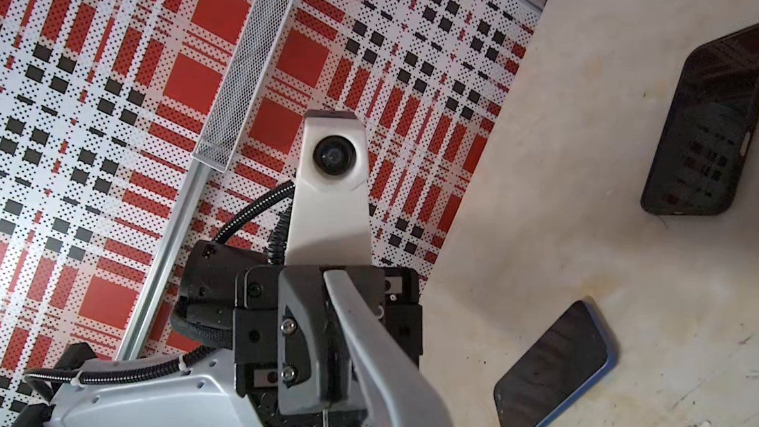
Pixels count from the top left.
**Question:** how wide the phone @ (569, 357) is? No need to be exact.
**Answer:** It measures about 7 cm.

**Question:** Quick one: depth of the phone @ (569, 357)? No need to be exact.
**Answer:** I'd say 40 cm.

